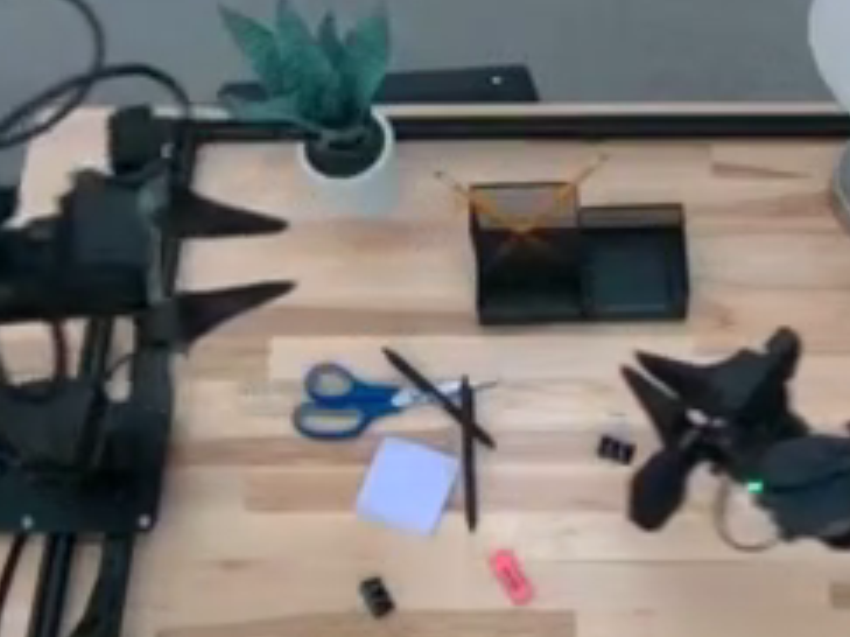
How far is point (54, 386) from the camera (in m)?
0.900
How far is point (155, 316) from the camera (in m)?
0.640
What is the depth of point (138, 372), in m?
0.619
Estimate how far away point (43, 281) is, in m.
0.621
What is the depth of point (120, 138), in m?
0.658
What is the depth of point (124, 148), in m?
0.655
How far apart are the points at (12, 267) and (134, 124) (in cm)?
10.8
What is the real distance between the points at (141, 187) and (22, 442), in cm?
32.0
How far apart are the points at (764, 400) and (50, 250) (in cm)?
45.5
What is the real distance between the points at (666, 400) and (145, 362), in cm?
36.8
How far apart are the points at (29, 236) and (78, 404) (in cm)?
32.5
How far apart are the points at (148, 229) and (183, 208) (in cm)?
3.0
